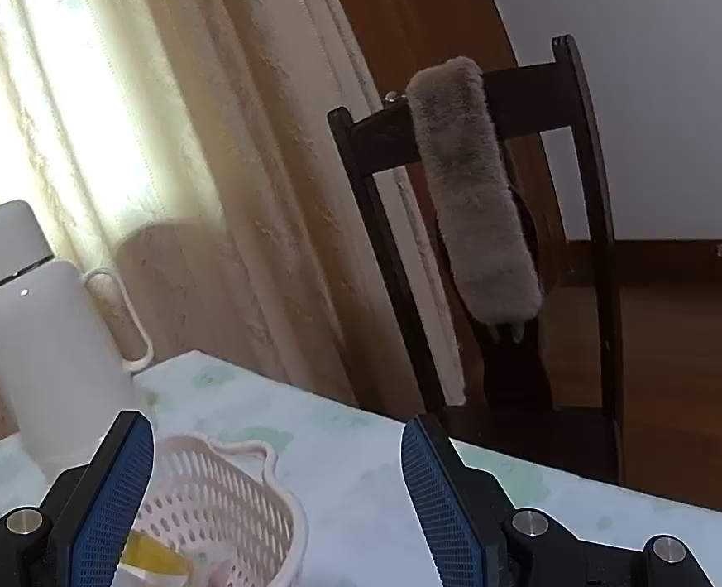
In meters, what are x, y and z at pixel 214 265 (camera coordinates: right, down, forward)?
(-0.317, -0.061, 1.072)

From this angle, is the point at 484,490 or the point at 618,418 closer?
the point at 484,490

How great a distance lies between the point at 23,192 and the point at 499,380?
91.7 cm

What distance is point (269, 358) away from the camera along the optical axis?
1153 mm

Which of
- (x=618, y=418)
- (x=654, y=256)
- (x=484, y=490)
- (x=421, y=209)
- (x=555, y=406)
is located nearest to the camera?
(x=484, y=490)

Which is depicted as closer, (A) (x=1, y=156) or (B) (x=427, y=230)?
(A) (x=1, y=156)

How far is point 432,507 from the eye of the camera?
0.095 m

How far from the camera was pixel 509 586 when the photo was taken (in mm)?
67

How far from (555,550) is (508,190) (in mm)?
632

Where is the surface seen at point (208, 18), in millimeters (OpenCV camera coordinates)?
(-322, -623, 991)

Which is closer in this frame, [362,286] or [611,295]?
[611,295]

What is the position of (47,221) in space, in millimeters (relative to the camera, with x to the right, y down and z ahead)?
(-587, -137, 823)

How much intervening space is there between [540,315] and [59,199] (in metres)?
0.860

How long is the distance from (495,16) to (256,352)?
170.8cm

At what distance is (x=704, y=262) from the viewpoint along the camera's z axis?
1723 millimetres

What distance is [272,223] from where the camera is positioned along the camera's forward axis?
113.0 centimetres

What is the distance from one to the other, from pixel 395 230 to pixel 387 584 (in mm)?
1084

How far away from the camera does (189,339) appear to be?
1.075m

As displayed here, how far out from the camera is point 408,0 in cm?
155.4

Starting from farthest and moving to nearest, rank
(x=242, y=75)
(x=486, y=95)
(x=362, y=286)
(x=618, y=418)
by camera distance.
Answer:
(x=362, y=286) > (x=242, y=75) > (x=618, y=418) > (x=486, y=95)

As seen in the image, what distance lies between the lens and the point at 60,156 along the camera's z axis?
810 mm

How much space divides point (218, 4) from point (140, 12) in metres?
0.217

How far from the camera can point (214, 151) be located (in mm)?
1036
